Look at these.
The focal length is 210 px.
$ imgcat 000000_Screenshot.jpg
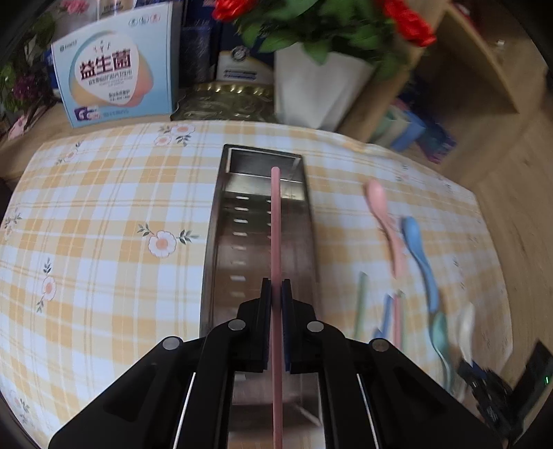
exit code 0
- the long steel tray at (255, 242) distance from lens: 0.222 metres
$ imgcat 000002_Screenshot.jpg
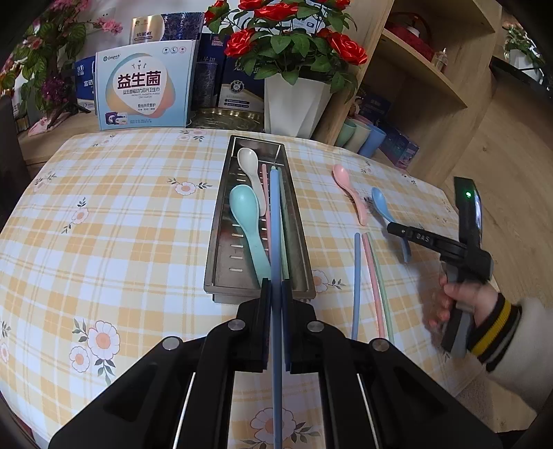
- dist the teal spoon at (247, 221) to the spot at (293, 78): 0.273 metres
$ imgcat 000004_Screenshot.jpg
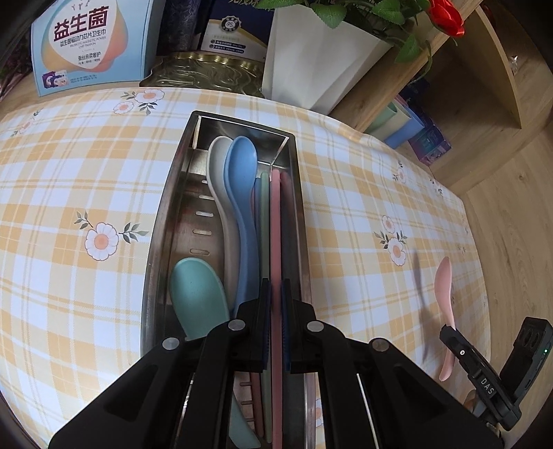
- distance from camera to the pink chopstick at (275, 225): 0.150 metres
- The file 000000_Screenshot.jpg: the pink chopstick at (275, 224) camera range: 0.150 metres
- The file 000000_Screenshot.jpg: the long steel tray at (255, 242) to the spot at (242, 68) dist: 0.469 metres
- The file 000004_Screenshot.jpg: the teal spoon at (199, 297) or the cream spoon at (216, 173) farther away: the cream spoon
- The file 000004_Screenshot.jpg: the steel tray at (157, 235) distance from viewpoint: 0.104 metres
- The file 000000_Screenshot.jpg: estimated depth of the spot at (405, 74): 0.203 metres
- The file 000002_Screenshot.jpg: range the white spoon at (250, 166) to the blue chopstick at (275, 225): 0.215 metres
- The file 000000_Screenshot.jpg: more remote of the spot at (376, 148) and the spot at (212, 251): the spot at (376, 148)
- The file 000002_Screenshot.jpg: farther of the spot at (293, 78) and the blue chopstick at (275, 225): the spot at (293, 78)
